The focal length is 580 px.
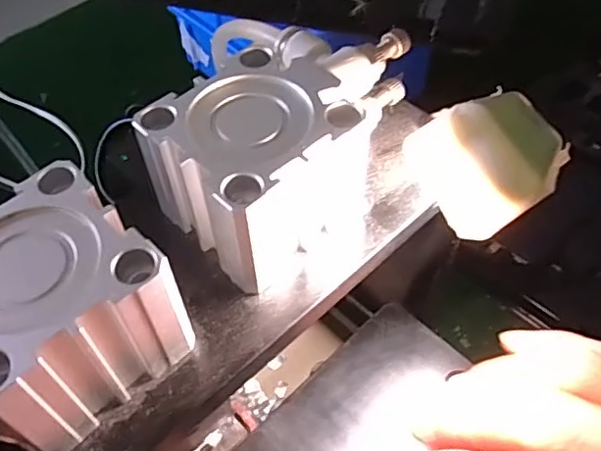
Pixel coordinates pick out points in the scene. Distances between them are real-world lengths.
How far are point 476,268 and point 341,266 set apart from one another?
9.79 inches

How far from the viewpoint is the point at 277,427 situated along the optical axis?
0.23 metres

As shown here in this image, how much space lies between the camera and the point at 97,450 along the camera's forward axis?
13.6 centimetres

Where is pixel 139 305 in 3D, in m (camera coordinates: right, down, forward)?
(-0.035, 0.017, 0.123)

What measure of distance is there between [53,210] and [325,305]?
74 millimetres

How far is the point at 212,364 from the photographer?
14.9 centimetres

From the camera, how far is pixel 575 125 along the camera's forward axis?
0.47m

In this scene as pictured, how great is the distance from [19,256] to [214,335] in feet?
0.17

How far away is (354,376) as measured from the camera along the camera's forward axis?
0.25m

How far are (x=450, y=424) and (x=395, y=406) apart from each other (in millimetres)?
47

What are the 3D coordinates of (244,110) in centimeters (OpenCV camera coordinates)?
(-1.5, -3.0, 15.0)

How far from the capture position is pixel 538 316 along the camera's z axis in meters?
0.37

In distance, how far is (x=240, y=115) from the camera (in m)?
0.15

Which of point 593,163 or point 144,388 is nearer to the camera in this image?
point 144,388

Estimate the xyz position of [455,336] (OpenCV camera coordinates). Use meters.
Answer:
(0.092, 0.067, 0.365)

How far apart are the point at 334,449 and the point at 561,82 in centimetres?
41.0

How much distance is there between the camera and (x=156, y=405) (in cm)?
14.3

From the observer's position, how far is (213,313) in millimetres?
158

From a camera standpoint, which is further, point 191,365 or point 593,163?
point 593,163

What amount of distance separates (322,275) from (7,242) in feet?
0.27
